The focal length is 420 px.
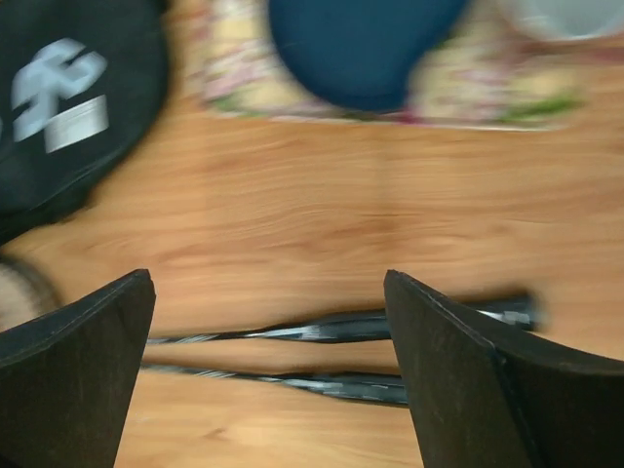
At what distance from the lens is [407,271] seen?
0.34 meters

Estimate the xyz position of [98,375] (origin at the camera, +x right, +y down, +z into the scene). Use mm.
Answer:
(-52, 35, 98)

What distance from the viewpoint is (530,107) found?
318 millimetres

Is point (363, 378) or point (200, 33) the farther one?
point (200, 33)

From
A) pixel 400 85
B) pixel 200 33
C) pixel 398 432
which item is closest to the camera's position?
pixel 400 85

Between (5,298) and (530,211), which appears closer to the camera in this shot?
(530,211)

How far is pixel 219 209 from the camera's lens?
1.197 feet

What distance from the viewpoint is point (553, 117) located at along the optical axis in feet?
1.04

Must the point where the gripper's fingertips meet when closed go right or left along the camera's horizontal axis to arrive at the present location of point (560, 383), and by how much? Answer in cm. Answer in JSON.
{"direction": "right", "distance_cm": 5.6}

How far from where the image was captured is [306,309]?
13.75 inches

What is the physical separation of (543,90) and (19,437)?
357mm

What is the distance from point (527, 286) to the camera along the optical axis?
1.050ft

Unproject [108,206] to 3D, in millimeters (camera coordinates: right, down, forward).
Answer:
(-196, -27, 385)

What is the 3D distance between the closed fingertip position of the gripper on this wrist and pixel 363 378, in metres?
0.20

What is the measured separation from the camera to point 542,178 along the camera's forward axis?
0.32 m

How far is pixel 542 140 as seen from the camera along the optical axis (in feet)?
1.05

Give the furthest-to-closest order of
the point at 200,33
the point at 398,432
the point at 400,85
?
the point at 200,33, the point at 398,432, the point at 400,85

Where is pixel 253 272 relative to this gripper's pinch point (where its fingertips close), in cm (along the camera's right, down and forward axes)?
(-3.0, 1.6, 21.0)

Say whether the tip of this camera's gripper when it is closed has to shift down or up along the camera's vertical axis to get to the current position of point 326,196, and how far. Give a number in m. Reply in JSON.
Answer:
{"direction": "up", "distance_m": 0.048}

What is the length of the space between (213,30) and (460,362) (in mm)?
363

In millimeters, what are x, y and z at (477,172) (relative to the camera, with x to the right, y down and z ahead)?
(123, -47, 327)

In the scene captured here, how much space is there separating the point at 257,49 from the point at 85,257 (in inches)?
10.05

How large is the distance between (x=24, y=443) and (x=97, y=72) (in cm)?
38.7

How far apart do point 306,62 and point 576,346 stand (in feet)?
0.94

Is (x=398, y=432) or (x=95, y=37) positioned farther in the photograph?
(x=95, y=37)

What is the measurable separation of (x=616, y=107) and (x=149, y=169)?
1.218 ft

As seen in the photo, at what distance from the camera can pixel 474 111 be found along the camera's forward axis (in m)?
0.33
